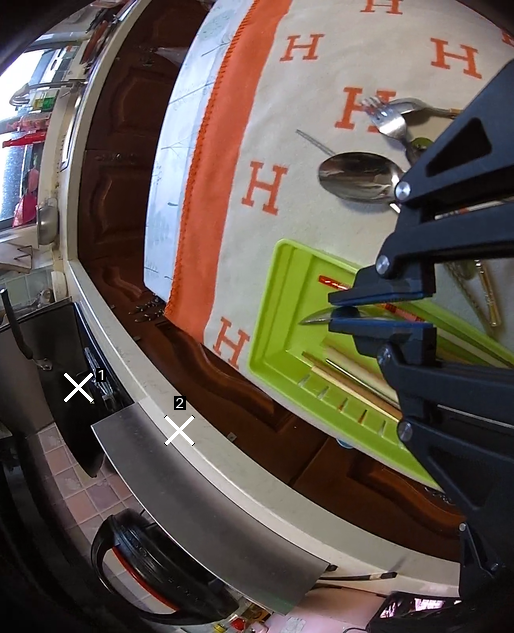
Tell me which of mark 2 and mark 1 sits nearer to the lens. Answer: mark 2
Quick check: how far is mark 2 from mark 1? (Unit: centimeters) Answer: 41.2
